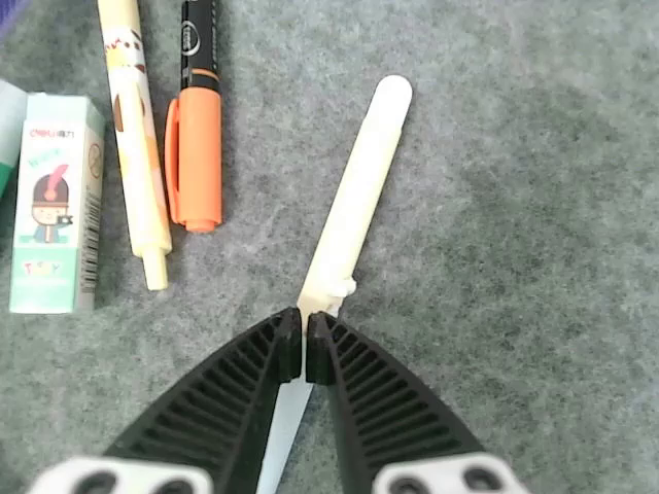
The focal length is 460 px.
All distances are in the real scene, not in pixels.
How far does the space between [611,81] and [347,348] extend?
128mm

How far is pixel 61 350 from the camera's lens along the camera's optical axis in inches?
5.34

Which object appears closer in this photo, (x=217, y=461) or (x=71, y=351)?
(x=217, y=461)

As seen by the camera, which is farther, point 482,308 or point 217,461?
point 482,308

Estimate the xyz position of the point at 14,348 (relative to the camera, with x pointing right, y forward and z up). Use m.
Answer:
(-0.095, 0.135, -0.029)

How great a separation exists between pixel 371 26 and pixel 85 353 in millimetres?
136

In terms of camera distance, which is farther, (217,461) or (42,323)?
(42,323)

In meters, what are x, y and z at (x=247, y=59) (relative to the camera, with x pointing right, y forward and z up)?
(-0.030, 0.152, 0.061)

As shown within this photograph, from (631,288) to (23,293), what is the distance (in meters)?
0.176

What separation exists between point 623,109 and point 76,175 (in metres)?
0.171

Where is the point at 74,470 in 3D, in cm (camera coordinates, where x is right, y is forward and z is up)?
(-3.9, 6.9, -3.3)

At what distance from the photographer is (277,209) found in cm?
14.5

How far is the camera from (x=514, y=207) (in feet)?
0.486

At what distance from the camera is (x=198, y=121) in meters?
0.137

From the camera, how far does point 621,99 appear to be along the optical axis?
15.6cm

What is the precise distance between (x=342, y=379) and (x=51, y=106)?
0.358 ft

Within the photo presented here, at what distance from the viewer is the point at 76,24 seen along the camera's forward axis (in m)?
0.151

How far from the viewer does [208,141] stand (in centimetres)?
13.8

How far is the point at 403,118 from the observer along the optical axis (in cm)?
14.4

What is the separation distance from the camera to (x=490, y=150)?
0.151 m

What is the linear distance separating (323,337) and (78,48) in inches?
4.85
